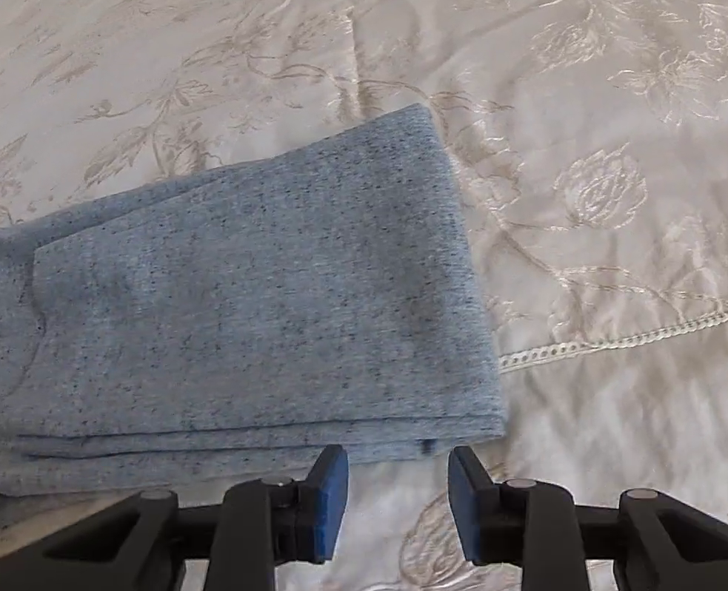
- between pixel column 496, row 76 and pixel column 225, row 432 which is further from camera
- Pixel column 496, row 76.
- Tell me the distance from the viewpoint to pixel column 295, row 368. Roughly is fine.
- 9 inches.
- Pixel column 225, row 432 and pixel column 81, row 345: distance? Roughly is fine.
- 5 inches.
- Verify: pixel column 378, row 409 has smaller depth from the camera than pixel column 696, row 177.
- Yes.
- Determine the distance from pixel column 378, row 409 to pixel column 696, row 177. Roughly is fine.
- 8 inches.
- From where this photo was taken, how far away is pixel column 81, row 345? Roughly is fine.
- 11 inches.
